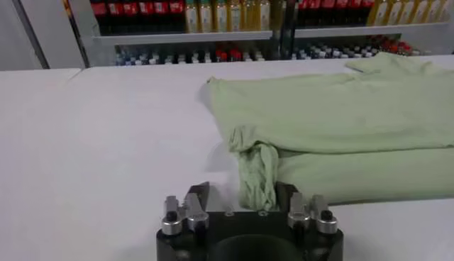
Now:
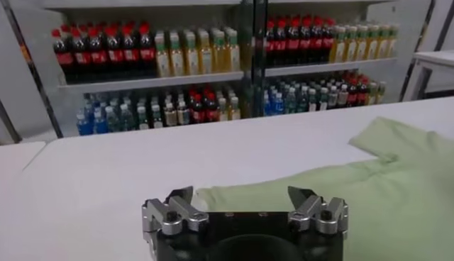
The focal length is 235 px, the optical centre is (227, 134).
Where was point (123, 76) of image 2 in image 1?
[152, 30]
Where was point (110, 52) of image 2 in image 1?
[141, 3]
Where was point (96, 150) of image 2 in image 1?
[124, 77]
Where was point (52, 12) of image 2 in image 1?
out of view
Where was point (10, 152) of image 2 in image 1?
[53, 74]
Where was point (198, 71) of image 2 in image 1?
[226, 29]
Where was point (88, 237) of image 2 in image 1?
[115, 133]
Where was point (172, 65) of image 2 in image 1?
[200, 20]
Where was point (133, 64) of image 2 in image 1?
[162, 17]
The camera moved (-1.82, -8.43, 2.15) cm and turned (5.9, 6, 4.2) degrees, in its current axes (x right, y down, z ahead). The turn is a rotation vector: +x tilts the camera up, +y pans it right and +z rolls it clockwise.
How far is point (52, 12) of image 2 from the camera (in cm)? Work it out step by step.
Match in image 1: out of view, so can't triangulate
Estimated depth ~ 114.6 cm
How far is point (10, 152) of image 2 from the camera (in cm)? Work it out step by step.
Match in image 1: (53, 74)
Lens distortion: small
Corrected for the turn = (53, 74) rotated by (-5.9, -6, -4.2) degrees = (12, 110)
Disparity in y = 110 - 152 = -42 px
Pixels from centre = 110 - 134 = -24 px
Depth = (focal length * move down - pixels from centre * move ahead) / disparity = (235 * (-8.43) - (-24) * 2.15) / (-42) = (-1981.05 - (-51.6)) / (-42) = -1929.45 / (-42) = 45.9 cm
